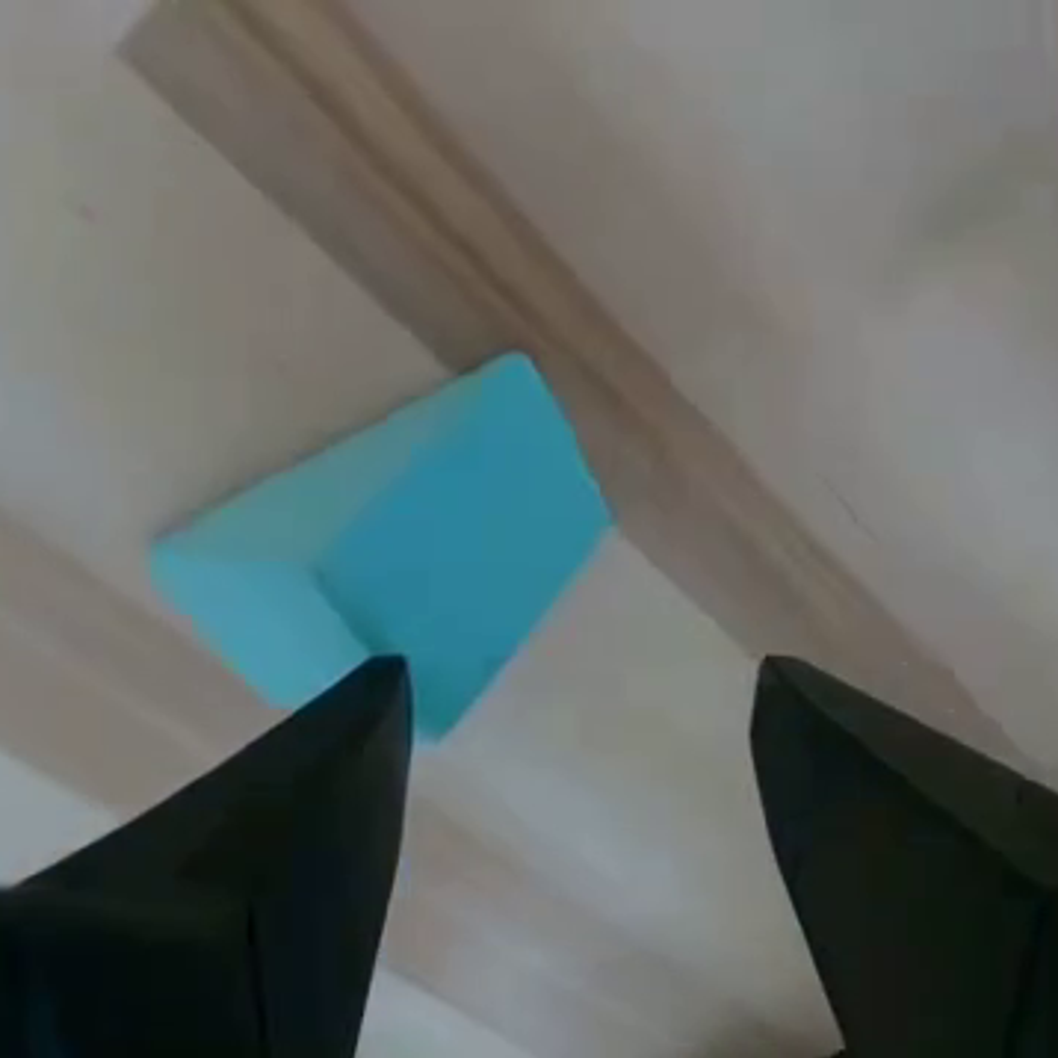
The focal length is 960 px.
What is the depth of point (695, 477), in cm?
12.2
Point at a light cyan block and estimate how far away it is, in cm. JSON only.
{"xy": [394, 548], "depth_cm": 10.6}
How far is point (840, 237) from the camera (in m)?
0.109
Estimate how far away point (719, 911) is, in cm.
15.9
